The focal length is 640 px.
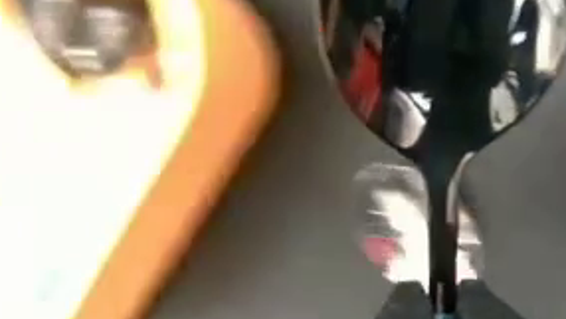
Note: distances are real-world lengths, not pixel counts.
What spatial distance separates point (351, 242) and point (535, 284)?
70 mm

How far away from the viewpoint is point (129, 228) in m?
0.20

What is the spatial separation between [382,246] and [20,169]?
17.0cm

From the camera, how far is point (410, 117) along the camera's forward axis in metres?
0.09

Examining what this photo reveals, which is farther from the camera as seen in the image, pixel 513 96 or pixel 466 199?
pixel 466 199

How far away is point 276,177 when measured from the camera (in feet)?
0.84

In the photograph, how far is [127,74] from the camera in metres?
0.27

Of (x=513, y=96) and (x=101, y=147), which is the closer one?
(x=513, y=96)

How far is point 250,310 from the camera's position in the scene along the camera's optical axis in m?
0.27

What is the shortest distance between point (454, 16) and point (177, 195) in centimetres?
14.7

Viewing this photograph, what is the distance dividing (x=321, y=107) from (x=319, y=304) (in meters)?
0.08

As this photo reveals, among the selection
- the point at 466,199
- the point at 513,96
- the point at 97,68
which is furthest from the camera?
the point at 97,68

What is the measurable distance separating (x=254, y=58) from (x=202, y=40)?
0.04 metres

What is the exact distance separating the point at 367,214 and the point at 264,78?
61 millimetres

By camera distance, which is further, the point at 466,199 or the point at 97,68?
the point at 97,68

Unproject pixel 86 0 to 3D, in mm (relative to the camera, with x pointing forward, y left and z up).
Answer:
(273, 76, 62)

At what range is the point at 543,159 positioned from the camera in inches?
8.21

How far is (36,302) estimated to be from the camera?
0.30 meters

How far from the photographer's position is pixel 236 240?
265mm

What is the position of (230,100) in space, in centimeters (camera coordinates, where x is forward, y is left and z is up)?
(20.8, 1.5, 1.8)

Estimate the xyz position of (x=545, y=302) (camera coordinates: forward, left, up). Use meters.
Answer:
(0.211, -0.092, -0.050)

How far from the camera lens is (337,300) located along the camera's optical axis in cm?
24.7

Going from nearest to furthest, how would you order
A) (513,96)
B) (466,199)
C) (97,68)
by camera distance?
(513,96) → (466,199) → (97,68)
